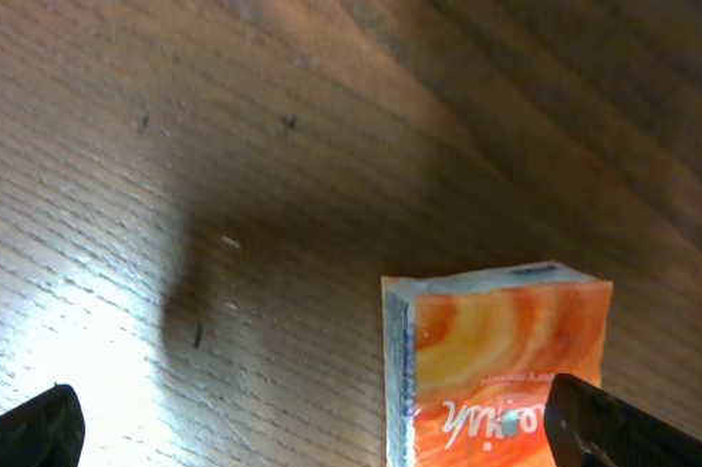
so is the orange packet left of the tool tip or what
no

What's the forward offset of the orange packet from the fingertips along the tool axis? Tell me briefly.
Roughly 1.8 cm.

What's the image-vertical offset of the orange packet from the gripper's line in the wrist camera? Tell me briefly.
Around 1.1 cm up, I think.

